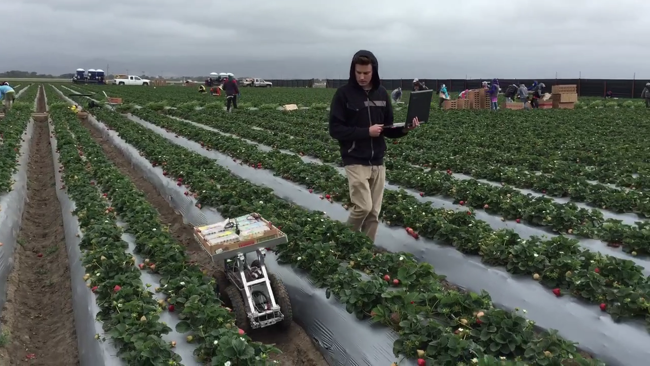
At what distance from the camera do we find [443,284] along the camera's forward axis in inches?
197

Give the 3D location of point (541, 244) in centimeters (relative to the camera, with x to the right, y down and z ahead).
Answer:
(205, 59, 476)

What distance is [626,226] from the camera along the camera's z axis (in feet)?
17.4

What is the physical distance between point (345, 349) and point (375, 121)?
2180 mm

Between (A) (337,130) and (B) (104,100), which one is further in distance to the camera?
(B) (104,100)

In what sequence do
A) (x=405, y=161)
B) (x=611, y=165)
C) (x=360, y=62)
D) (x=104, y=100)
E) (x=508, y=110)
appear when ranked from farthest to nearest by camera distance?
(x=104, y=100)
(x=508, y=110)
(x=405, y=161)
(x=611, y=165)
(x=360, y=62)

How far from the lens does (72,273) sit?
536 centimetres

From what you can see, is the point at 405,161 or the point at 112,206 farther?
the point at 405,161

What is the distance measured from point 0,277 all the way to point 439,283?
4463 mm

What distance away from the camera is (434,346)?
3.13m

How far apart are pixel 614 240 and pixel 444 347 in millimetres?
3131

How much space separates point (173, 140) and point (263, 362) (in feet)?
40.3

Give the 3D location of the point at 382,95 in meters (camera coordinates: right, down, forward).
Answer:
(0.57, -0.86, 4.94)

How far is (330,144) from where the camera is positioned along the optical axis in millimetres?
12227

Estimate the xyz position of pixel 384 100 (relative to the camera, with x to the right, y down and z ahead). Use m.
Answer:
(0.59, -0.82, 4.98)

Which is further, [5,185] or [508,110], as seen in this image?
[508,110]

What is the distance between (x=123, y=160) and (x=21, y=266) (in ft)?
22.7

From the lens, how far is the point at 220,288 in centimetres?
455

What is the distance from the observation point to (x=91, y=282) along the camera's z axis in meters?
4.53

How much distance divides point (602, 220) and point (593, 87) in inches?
1469

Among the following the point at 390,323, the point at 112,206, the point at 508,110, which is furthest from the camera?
the point at 508,110

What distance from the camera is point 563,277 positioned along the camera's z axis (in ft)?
13.9

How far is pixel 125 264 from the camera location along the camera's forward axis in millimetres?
4797
